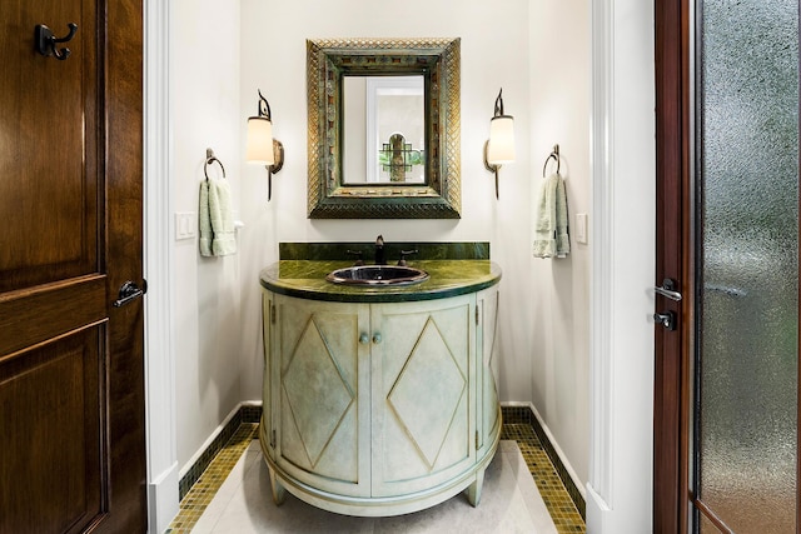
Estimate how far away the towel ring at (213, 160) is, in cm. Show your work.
Edge pixels: (208, 148), (208, 179)
True size ≈ 14.1 cm
Apparent size = 179 − 148 = 31 px
Focal length ≈ 400 px
Depth = focal length × true size / apparent size = 400 × 14.1 / 31 = 181.9 cm
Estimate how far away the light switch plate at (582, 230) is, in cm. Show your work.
Edge pixels: (581, 213), (581, 244)
True size ≈ 12.1 cm
Apparent size = 244 − 213 = 31 px
Depth = focal length × true size / apparent size = 400 × 12.1 / 31 = 156.1 cm
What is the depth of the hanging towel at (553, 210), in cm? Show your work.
Edge pixels: (551, 173), (551, 257)
True size ≈ 35.7 cm
Apparent size = 257 − 173 = 84 px
Depth = focal length × true size / apparent size = 400 × 35.7 / 84 = 170.0 cm
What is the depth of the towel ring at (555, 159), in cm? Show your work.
Edge pixels: (558, 144), (556, 174)
True size ≈ 13.4 cm
Apparent size = √((558 − 556)² + (174 − 144)²) = 30 px
Depth = focal length × true size / apparent size = 400 × 13.4 / 30 = 178.7 cm
